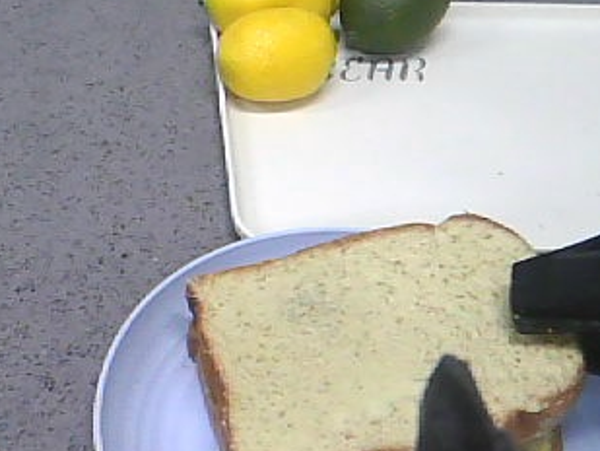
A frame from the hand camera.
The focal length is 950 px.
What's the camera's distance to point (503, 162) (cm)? 57.5 cm
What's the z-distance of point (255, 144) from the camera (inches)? 22.2 in
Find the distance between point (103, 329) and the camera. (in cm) 44.2 cm
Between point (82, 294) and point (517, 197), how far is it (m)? 0.250 m
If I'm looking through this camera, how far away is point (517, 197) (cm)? 54.9 cm
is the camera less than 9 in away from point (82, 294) no
